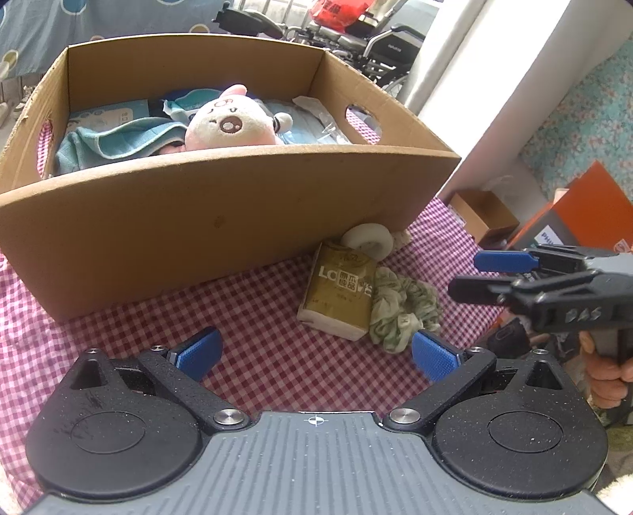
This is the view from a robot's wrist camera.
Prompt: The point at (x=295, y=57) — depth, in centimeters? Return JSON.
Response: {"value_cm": 35.5}

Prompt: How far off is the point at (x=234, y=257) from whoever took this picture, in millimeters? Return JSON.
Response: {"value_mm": 208}

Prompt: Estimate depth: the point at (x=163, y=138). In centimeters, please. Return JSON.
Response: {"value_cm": 24.1}

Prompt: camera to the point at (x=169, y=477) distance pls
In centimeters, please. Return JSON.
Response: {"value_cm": 3.7}

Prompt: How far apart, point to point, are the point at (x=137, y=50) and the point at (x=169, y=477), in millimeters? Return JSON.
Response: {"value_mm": 390}

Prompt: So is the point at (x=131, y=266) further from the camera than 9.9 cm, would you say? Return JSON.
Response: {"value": true}

